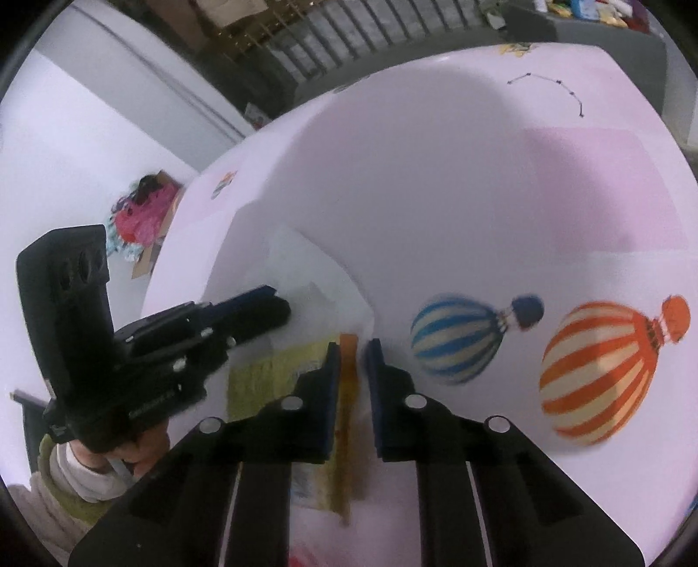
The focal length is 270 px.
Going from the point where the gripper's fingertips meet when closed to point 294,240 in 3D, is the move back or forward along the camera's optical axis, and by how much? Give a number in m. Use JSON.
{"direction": "forward", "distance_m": 0.046}

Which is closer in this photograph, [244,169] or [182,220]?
[244,169]

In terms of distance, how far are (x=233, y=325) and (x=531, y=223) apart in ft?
0.520

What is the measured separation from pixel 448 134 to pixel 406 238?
8.0 centimetres

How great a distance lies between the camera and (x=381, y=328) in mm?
121

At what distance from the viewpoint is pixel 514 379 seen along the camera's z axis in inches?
3.32

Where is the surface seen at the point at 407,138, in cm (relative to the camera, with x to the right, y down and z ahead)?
(3.4, -10.0, 15.7)

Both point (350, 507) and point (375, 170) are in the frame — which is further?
point (375, 170)

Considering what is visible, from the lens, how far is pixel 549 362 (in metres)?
0.079

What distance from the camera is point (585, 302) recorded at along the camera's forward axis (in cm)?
7.8

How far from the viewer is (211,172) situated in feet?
1.193

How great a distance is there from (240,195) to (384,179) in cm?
17.7

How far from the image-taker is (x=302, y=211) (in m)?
0.183

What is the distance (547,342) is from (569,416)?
3.1 centimetres

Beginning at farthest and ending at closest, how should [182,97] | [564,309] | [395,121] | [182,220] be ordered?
[182,97] > [182,220] > [395,121] > [564,309]

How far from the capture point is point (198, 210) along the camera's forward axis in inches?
12.76

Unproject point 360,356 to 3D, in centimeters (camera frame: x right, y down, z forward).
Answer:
(0.2, 3.1, 12.0)

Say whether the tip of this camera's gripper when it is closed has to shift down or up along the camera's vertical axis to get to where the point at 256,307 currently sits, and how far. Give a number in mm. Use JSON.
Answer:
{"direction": "up", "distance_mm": 26}

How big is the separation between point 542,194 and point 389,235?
0.270 ft

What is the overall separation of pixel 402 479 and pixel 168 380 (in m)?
0.104

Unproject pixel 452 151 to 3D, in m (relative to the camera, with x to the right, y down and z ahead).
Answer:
(0.056, -0.080, 0.135)

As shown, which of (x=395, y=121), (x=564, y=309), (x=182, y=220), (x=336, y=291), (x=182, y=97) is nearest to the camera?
(x=564, y=309)

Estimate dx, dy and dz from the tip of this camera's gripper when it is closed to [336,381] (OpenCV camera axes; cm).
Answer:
(-0.8, -0.4, -4.0)

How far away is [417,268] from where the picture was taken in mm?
122

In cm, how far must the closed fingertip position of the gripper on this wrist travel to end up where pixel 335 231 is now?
7.7

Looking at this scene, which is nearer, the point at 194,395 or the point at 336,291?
the point at 194,395

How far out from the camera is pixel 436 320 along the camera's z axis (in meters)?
0.109
